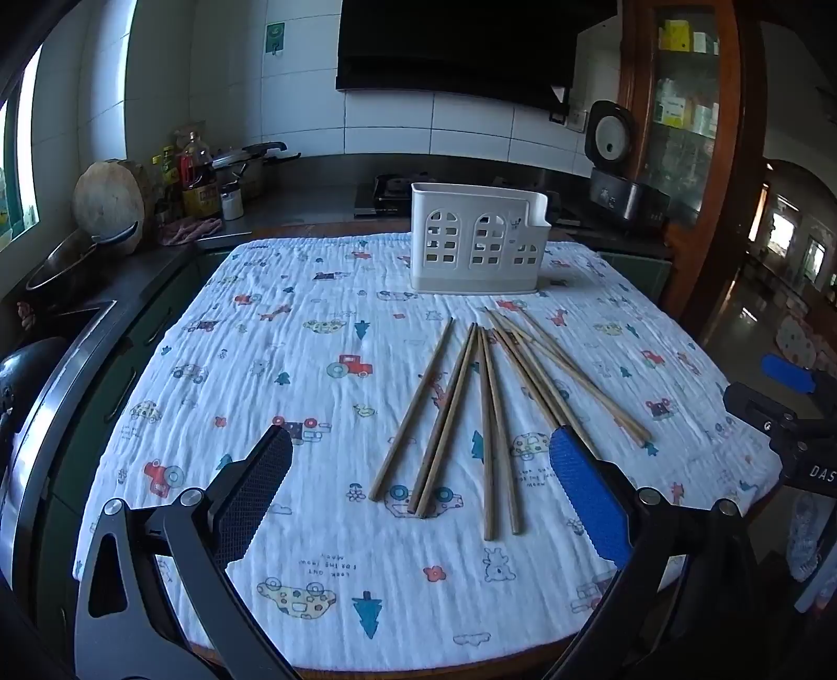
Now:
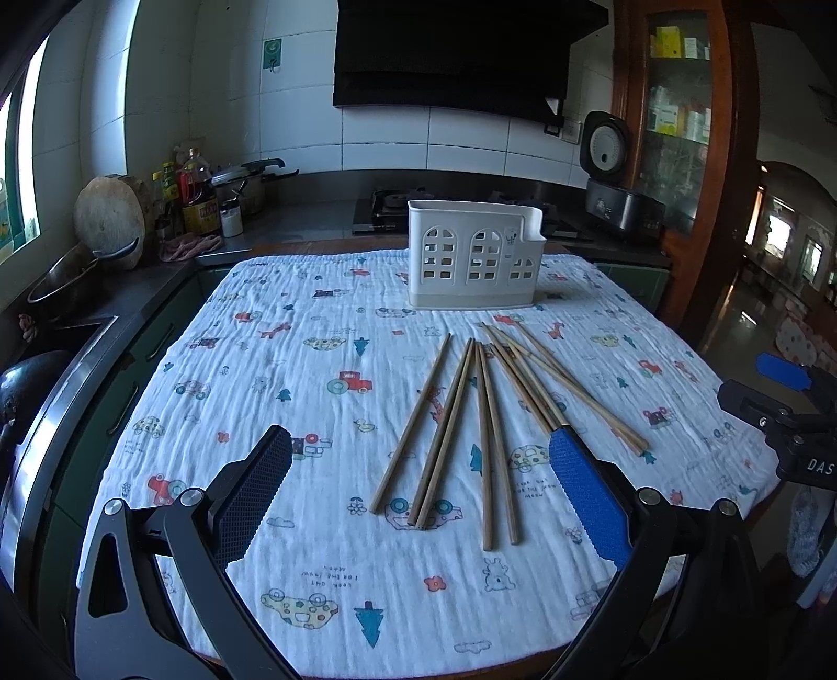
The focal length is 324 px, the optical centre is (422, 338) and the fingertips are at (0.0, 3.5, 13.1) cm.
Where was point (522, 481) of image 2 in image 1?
[524, 469]
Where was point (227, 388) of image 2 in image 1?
[225, 372]
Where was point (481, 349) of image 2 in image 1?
[483, 334]
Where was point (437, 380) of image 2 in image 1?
[438, 365]
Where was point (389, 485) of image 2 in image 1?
[389, 472]
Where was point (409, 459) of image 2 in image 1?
[410, 445]
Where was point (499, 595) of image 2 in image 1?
[499, 585]
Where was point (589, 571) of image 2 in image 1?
[590, 562]
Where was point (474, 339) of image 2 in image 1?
[476, 324]
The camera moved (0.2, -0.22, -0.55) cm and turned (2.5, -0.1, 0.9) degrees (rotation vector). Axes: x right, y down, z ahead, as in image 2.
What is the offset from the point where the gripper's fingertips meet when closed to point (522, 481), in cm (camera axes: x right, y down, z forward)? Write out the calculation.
Match in image 1: (524, 469)
Lens distortion: too large to triangulate
Depth by eye ≈ 23.3 cm
Right of the camera ≈ 8.1 cm
Down from the camera ≈ 11.5 cm
Offset = (right, down, depth) − fingertips = (8.1, 11.5, 23.3) − (0.0, 3.5, 13.1) = (8.1, 8.0, 10.2) cm
Is that point where the fingertips would close? no
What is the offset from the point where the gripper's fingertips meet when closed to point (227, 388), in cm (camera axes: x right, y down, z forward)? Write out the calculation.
Match in image 1: (225, 372)
Lens distortion: too large to triangulate
Depth by eye ≈ 29.9 cm
Right of the camera ≈ -21.0 cm
Down from the camera ≈ 5.4 cm
Offset = (right, down, depth) − fingertips = (-21.0, 5.4, 29.9) − (0.0, 3.5, 13.1) = (-21.0, 1.9, 16.8) cm
Is that point where the fingertips would close? no
